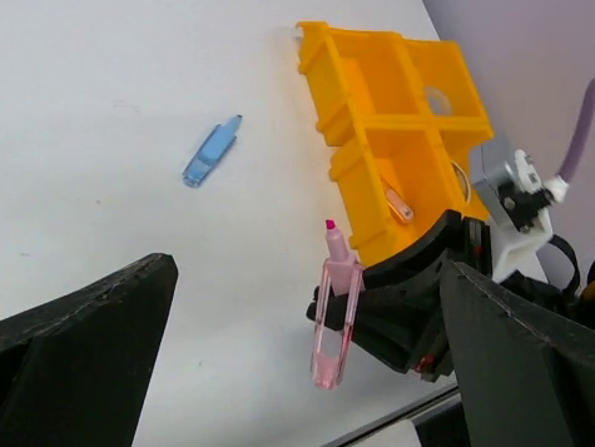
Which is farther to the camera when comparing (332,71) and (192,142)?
(332,71)

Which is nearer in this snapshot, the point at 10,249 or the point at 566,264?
the point at 10,249

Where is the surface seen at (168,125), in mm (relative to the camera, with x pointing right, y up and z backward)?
(-138, 105, -534)

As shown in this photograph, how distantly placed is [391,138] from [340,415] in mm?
326

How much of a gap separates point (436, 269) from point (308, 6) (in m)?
0.55

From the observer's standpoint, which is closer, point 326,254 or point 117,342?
point 117,342

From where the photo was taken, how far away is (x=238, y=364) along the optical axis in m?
0.47

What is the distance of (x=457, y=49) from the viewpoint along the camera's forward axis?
70.6 centimetres

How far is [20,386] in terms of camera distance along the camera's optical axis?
0.263ft

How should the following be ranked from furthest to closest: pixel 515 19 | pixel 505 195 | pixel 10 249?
pixel 515 19
pixel 10 249
pixel 505 195

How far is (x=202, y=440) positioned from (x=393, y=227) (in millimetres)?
277

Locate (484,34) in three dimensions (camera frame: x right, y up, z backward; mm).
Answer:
(318, 323, -813)

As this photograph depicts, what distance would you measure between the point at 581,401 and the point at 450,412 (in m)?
0.53

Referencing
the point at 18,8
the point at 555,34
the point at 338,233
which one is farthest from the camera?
the point at 555,34

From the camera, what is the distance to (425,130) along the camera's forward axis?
1.981 feet

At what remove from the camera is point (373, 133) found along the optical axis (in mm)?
573

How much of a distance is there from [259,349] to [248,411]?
0.06 metres

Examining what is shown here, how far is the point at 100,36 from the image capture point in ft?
1.76

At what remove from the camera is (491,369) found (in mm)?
103

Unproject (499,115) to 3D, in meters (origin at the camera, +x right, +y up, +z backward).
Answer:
(0.342, 0.182, -0.811)

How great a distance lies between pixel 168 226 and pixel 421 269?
0.27m

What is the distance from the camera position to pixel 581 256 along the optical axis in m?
0.72

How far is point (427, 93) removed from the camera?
0.67 meters
